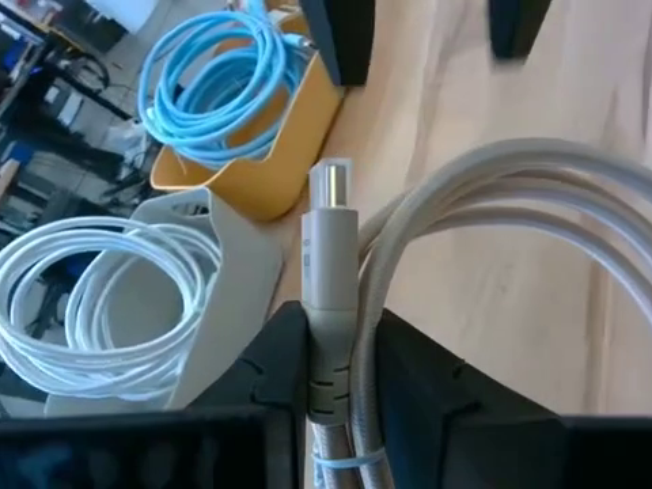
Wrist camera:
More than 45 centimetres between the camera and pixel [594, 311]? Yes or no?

no

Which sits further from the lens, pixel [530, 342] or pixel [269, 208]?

pixel [269, 208]

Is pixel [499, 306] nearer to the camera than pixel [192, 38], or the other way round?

pixel [499, 306]

